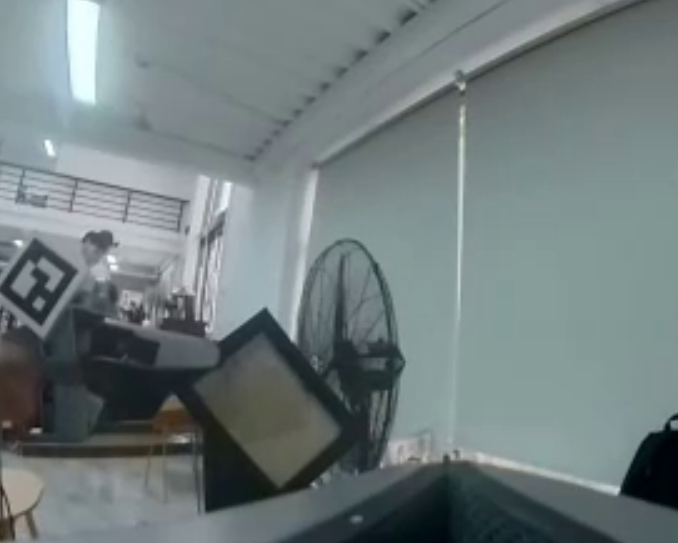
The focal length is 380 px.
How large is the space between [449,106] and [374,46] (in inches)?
28.50

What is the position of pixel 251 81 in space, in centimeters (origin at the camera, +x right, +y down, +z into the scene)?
(-71.7, -143.4, 278.4)

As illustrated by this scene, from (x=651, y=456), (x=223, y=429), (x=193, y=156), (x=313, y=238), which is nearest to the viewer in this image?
(x=223, y=429)

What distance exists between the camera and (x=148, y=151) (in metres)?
3.524

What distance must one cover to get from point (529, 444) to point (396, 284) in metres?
1.157

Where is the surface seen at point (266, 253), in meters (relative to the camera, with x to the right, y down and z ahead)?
(-0.671, -0.161, 3.564)

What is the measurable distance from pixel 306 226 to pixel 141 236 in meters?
5.828

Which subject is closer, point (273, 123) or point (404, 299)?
point (404, 299)

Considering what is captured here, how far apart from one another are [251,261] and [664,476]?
3713mm

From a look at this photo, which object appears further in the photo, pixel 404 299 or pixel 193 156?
pixel 193 156

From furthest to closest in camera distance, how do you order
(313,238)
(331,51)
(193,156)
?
1. (193,156)
2. (313,238)
3. (331,51)

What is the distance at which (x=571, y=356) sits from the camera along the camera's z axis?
1.175m

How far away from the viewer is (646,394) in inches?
35.74

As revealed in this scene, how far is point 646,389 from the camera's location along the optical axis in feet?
2.994

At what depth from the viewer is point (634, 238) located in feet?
3.348

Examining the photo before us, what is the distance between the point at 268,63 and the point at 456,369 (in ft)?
7.833

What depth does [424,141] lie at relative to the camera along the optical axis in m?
2.143

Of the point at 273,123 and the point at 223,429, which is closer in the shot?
the point at 223,429

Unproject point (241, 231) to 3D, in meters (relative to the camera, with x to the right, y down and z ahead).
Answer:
(-1.123, -0.454, 4.414)

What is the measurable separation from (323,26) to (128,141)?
2.263 m

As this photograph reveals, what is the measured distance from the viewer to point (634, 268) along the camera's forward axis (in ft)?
3.308

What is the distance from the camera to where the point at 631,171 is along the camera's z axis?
1.051 meters

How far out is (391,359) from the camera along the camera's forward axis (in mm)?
1166
